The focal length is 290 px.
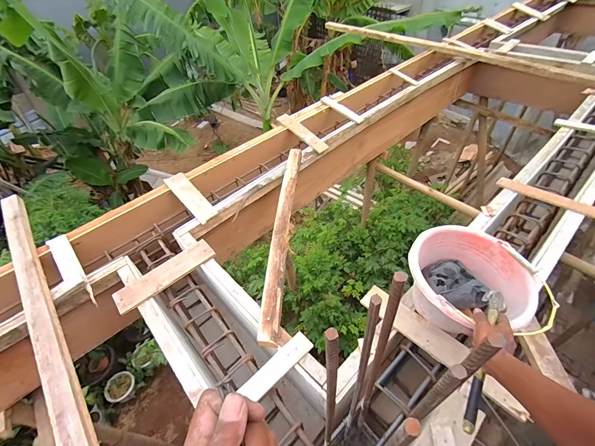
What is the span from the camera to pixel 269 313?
2.735 ft

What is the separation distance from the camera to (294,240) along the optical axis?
263.3 cm

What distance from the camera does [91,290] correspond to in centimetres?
100.4

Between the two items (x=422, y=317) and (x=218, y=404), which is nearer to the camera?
(x=218, y=404)

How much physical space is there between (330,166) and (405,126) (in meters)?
0.71

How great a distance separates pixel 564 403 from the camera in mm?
386

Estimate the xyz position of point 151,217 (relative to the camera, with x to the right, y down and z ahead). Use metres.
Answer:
(-0.632, -0.025, 1.245)

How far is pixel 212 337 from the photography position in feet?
3.73

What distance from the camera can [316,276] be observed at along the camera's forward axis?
7.283 ft

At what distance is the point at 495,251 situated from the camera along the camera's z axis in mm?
774

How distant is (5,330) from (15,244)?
0.30m

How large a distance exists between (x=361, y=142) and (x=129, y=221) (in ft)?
4.23

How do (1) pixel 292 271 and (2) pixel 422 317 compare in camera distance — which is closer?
(2) pixel 422 317

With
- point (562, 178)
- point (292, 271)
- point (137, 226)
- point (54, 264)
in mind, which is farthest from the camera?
point (292, 271)

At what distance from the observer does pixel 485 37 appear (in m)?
2.17

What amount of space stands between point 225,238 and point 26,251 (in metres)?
0.73

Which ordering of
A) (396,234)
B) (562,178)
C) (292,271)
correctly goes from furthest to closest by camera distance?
1. (396,234)
2. (292,271)
3. (562,178)

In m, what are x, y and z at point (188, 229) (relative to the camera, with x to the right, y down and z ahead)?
(-0.431, 0.026, 1.143)

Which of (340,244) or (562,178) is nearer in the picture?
(562,178)

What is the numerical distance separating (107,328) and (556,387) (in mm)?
1409

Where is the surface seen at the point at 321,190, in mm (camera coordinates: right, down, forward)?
(141, -188, 1688)

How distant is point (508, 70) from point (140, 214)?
7.791 ft

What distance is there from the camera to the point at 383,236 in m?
2.42
